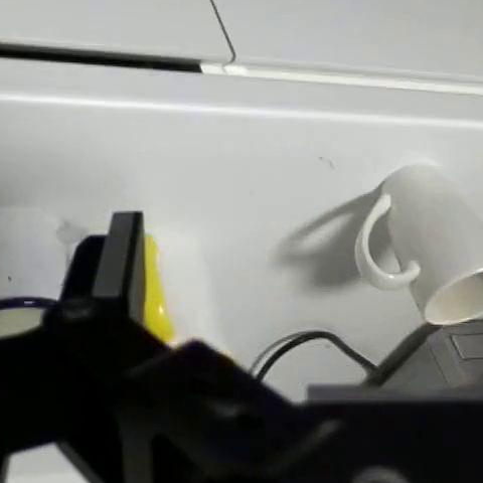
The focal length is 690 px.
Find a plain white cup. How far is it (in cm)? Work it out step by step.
Pixel: (454, 273)
Opposite edges: (379, 196), (479, 315)
Size in pixels = sqrt((479 - 379)**2 + (315 - 196)**2) = 155 px
Actual size ~ 10.5 cm
Distance from the camera = focal length * actual size / size in pixels = 690 * 10.5 / 155 = 46.7 cm
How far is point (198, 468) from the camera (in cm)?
8.1
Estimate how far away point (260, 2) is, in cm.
54.0
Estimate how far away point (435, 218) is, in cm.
46.9
